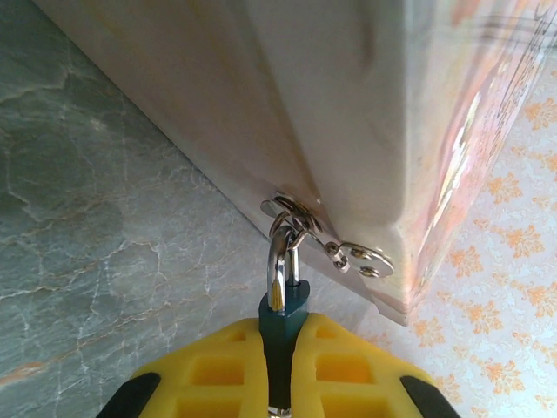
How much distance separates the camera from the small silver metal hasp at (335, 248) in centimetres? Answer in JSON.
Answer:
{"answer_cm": 8.1}
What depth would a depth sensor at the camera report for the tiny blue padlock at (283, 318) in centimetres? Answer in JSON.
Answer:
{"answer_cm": 7.7}
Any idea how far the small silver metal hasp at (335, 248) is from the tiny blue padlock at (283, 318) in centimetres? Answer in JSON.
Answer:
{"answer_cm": 2.0}
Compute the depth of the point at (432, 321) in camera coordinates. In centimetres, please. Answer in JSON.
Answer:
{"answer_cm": 60.4}
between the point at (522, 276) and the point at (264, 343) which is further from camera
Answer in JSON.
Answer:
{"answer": "point at (522, 276)"}
